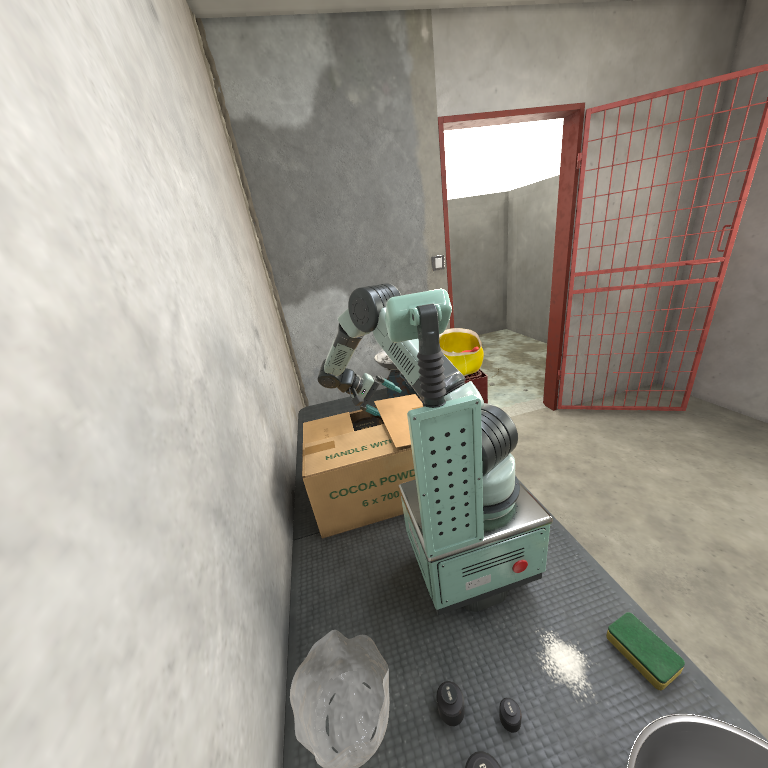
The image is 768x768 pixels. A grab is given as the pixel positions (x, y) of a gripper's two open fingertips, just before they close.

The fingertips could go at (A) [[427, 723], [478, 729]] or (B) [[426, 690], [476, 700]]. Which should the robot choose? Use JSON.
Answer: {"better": "B", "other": "slips"}

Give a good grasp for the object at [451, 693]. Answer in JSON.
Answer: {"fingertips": [[431, 703], [469, 702]]}

